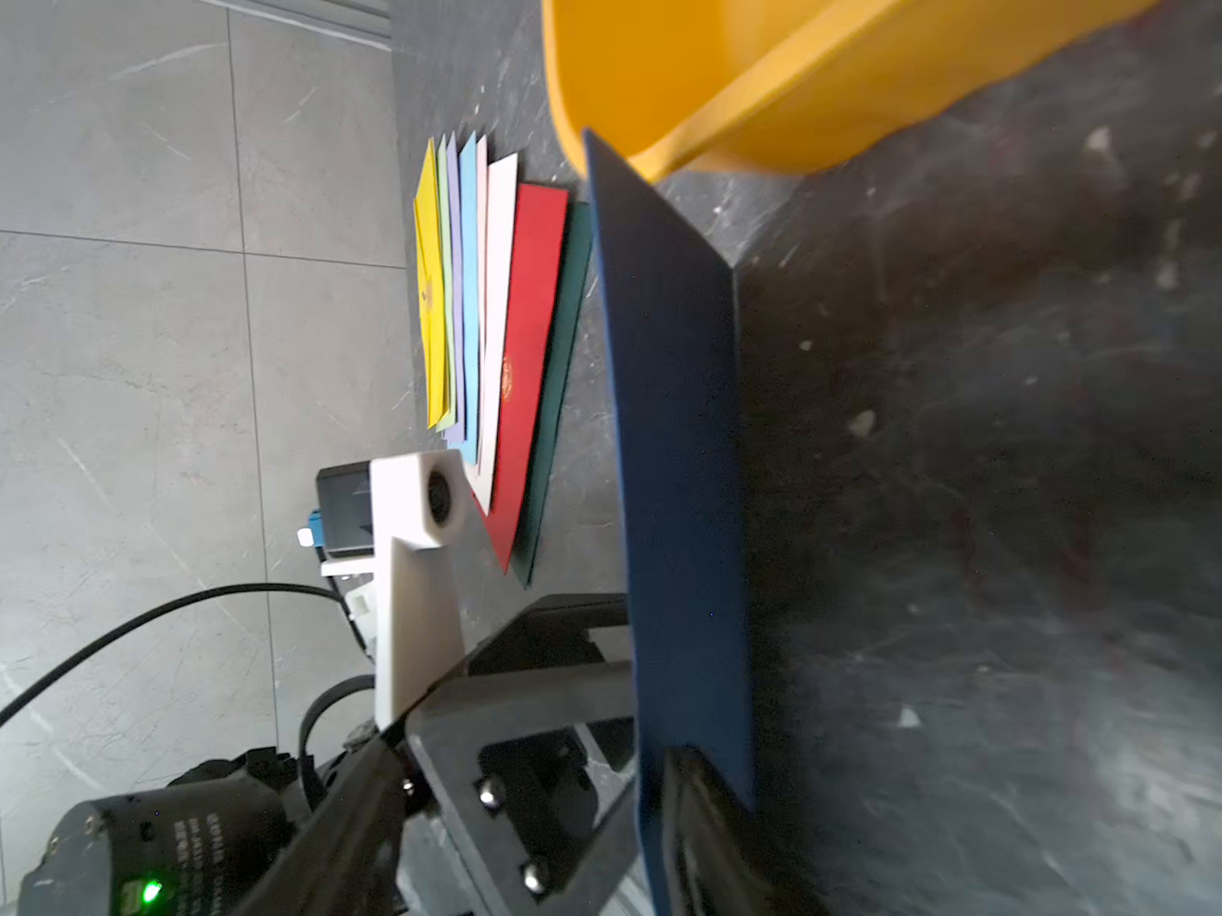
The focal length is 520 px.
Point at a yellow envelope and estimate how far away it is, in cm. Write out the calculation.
Position in the image: (427, 199)
Edges: (423, 163), (439, 420)
Size in the image = sqrt((439 - 423)^2 + (420 - 163)^2) = 257 px
Real size: about 22.7 cm
Distance = focal length * real size / size in the image = 520 * 22.7 / 257 = 45.9 cm
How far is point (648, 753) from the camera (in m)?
0.098
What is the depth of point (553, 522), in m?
0.311
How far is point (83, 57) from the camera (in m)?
0.556
